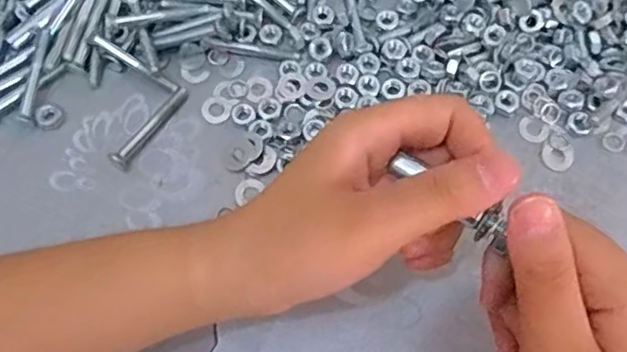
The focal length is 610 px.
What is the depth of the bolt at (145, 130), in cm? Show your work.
Opposite edges: (114, 165), (188, 95)
Physical size ≈ 5.4 cm
Size in the image = √((188 − 114)² + (165 − 95)²) = 102 px
Depth = focal length × physical size ÷ size in the image = 610 × 5.4 ÷ 102 = 32.3 cm
